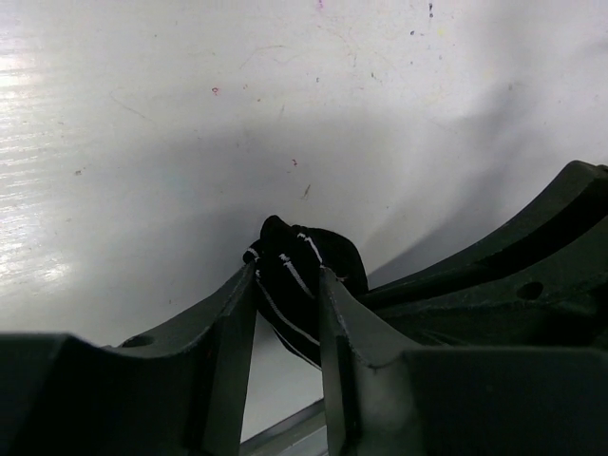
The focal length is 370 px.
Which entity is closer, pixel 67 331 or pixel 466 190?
pixel 67 331

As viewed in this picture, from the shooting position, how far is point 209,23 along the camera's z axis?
0.133 m

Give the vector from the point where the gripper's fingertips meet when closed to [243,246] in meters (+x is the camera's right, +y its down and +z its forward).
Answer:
(-0.019, -0.011, 0.008)

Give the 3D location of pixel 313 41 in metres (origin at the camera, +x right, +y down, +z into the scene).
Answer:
(0.004, -0.078, 0.153)

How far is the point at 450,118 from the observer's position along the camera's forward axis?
19.9 centimetres

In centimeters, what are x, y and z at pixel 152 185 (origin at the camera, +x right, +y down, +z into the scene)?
(-5.5, -1.6, 13.5)

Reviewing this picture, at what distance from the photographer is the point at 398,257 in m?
0.202

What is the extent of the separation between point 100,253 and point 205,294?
1.70 inches

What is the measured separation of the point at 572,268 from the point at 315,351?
102mm

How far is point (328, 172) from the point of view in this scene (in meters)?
0.170

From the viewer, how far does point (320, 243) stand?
0.165 m

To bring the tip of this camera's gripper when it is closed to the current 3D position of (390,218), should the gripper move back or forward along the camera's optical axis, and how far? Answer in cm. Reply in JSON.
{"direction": "forward", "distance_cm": 4.5}

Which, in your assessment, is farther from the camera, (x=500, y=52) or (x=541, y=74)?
(x=541, y=74)

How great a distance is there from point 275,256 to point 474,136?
140mm

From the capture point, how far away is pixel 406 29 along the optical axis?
17.4 centimetres

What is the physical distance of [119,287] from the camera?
137 mm

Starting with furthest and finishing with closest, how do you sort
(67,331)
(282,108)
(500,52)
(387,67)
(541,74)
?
1. (541,74)
2. (500,52)
3. (387,67)
4. (282,108)
5. (67,331)

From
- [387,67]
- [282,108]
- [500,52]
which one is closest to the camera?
[282,108]

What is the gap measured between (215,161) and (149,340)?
0.280ft

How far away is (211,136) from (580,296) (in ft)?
0.462

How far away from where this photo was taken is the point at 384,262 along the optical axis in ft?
0.649

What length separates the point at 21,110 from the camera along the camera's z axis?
0.370ft

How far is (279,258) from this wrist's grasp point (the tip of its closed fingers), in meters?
0.008

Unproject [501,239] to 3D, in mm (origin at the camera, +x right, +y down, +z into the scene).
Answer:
(84, 4, 156)

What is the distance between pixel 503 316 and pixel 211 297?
10.6 centimetres

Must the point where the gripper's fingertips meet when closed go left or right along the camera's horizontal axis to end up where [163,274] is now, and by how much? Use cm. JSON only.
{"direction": "left", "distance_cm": 4.8}

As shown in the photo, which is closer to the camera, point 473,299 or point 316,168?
point 473,299
